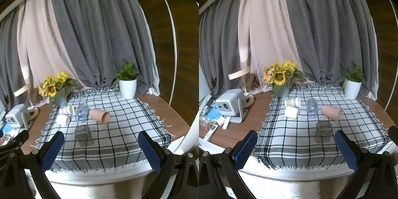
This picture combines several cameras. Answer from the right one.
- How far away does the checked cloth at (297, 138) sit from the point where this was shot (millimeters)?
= 414
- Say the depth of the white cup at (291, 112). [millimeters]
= 499
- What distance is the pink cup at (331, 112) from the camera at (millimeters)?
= 477
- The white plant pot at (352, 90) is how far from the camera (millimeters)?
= 629
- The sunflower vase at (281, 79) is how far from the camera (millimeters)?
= 575
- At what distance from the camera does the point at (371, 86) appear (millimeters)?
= 625
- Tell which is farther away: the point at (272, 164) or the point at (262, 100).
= point at (262, 100)
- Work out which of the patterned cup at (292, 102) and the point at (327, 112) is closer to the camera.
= point at (327, 112)
